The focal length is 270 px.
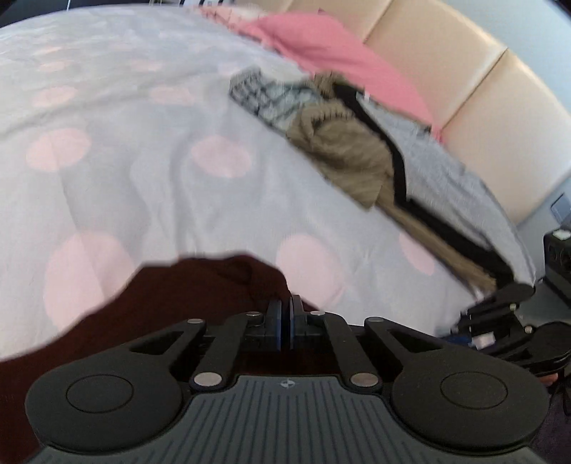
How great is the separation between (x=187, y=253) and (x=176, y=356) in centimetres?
13.4

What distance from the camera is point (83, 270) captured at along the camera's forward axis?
0.148m

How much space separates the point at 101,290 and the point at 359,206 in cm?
28.6

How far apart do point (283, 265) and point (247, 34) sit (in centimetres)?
107.4

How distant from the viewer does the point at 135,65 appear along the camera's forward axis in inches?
15.25

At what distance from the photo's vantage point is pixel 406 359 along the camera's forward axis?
65mm

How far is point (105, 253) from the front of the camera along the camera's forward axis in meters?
0.163

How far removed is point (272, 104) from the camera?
375mm

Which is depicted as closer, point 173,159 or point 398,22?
point 173,159

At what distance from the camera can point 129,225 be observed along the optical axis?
0.610 feet

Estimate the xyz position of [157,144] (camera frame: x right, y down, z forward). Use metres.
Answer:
(-0.145, -0.106, 0.258)

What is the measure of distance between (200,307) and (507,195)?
104.7cm

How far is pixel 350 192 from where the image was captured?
0.330 m

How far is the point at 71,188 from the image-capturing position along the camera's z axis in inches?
7.10

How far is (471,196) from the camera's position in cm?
31.9

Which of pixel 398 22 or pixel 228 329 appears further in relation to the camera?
pixel 398 22

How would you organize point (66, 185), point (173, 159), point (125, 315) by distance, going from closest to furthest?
point (125, 315) < point (66, 185) < point (173, 159)

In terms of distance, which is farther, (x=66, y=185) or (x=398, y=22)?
(x=398, y=22)

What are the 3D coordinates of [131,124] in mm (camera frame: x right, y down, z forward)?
(-190, -140, 264)

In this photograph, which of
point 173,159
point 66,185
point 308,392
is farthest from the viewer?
point 173,159

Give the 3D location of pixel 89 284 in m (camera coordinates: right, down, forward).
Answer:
(-0.136, 0.031, 0.145)

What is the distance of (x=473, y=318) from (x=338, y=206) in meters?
0.193

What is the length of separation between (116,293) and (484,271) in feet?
1.414
